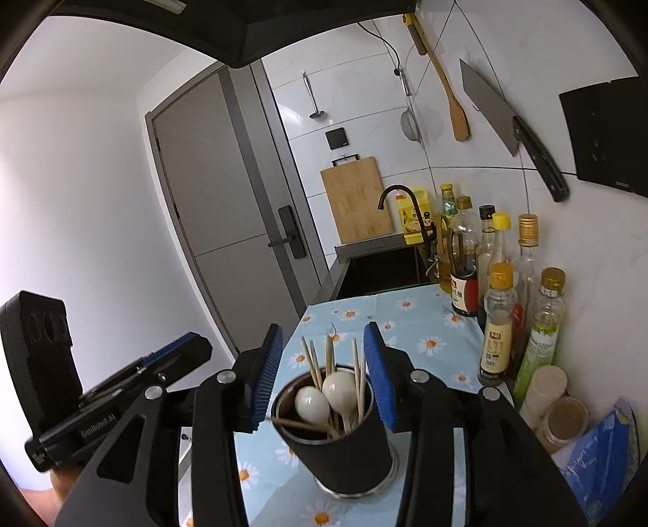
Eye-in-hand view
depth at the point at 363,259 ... 44 in
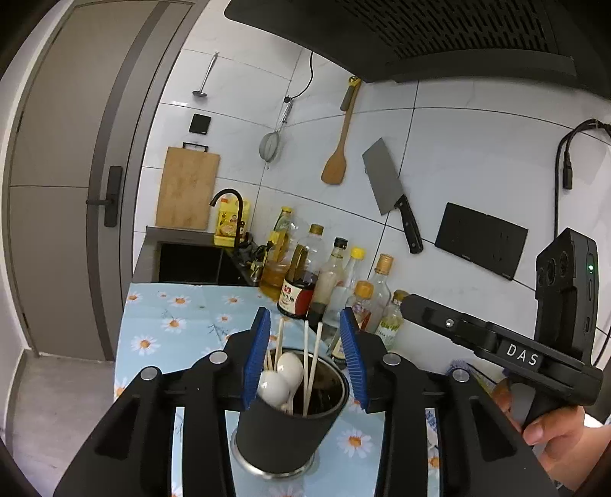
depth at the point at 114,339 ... 38 in
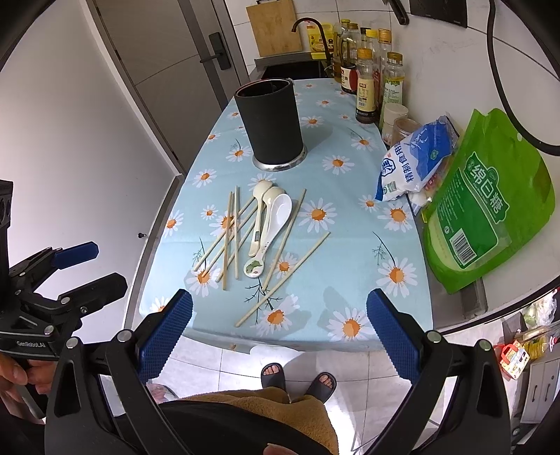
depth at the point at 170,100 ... 49 in
